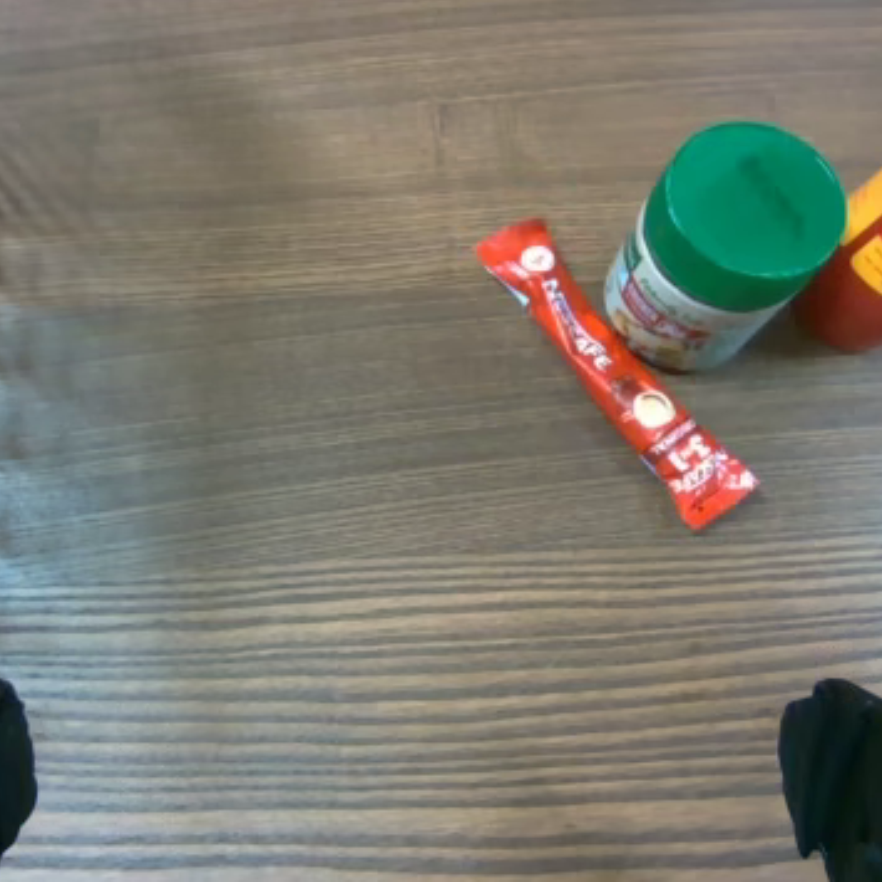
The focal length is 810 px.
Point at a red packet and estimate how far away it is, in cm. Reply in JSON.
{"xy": [706, 475], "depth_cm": 32.5}
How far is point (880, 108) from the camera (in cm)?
40.1
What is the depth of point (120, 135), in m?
0.383
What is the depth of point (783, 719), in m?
0.303
